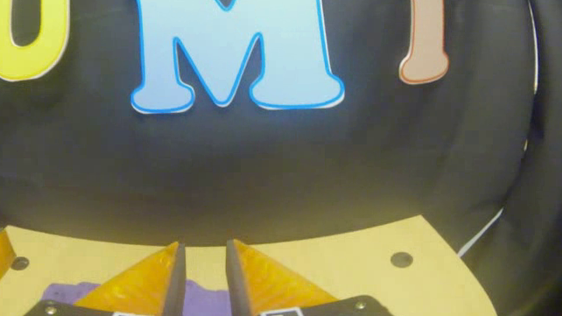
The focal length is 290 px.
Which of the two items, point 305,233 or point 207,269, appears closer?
point 207,269

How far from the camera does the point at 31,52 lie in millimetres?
335

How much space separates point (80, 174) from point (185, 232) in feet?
0.920

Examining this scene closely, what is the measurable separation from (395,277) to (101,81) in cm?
75.3

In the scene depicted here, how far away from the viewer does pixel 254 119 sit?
484 millimetres

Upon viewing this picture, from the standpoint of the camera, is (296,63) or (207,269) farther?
(207,269)

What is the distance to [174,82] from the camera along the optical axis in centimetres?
43.0

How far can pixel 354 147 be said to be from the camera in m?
0.552

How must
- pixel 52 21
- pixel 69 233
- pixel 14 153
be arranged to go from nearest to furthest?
pixel 52 21, pixel 14 153, pixel 69 233

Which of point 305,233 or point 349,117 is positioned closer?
point 349,117

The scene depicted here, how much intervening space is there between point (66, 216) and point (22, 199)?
5.61 inches

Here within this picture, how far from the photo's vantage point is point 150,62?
40.6cm

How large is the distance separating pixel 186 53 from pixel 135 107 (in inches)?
5.69

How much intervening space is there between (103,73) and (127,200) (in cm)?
31.3

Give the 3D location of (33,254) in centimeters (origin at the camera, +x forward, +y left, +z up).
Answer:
(46.6, 57.8, -31.8)

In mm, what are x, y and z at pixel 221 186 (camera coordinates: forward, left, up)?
(546, 116, -64)

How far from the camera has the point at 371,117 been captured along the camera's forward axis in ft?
1.731

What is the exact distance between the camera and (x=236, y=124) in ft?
1.586

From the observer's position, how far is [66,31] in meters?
0.339

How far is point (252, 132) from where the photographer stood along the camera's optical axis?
1.627ft

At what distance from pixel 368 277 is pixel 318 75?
0.480 metres

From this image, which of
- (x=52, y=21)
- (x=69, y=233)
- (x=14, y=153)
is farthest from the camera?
(x=69, y=233)

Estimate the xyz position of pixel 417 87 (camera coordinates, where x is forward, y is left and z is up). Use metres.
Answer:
(0.523, -0.295, 0.145)
